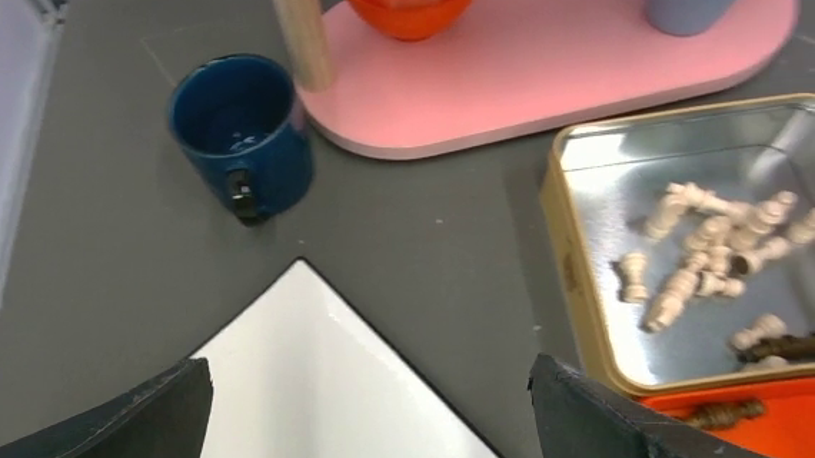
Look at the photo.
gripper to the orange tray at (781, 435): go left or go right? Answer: Pretty sure it's right.
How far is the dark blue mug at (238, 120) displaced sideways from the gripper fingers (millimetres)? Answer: Looks like 102 millimeters left.
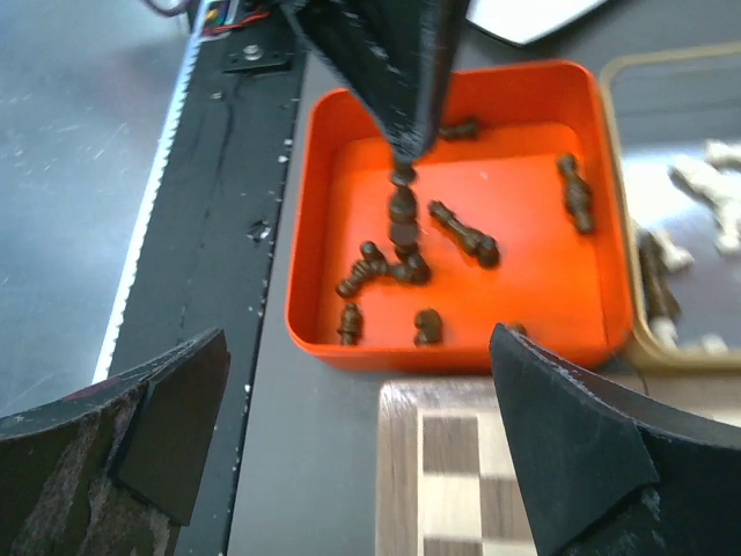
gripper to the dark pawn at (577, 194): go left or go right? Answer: Pretty sure it's right.
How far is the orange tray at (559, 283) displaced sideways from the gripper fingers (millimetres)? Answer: Looks like 124 millimeters right.
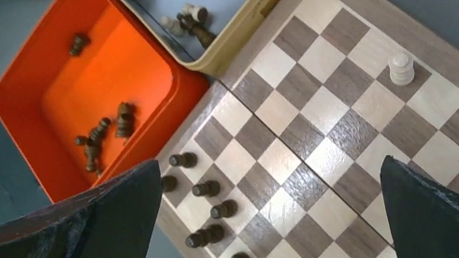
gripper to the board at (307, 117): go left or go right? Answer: Pretty sure it's right.
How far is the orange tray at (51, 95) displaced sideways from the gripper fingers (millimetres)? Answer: Looks like 278 millimeters left.
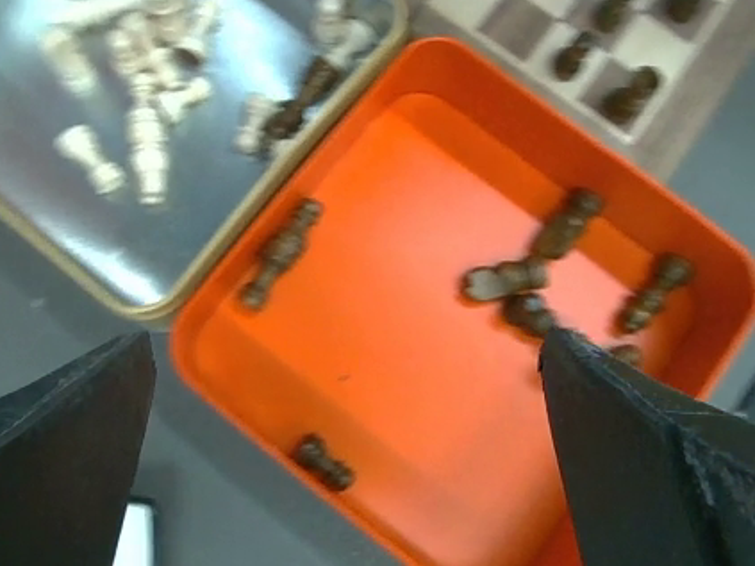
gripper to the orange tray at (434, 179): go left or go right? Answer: Pretty sure it's right.
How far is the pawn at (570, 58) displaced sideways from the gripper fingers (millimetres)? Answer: Looks like 104 millimeters right.
